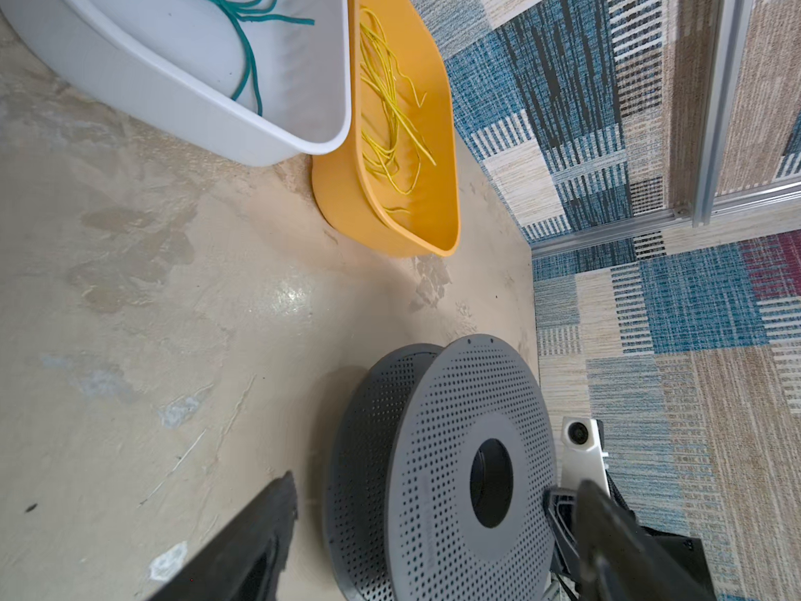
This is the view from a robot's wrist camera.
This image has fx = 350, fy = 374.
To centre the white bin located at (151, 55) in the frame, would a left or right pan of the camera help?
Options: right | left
left
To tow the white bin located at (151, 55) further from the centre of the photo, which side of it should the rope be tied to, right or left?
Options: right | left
left
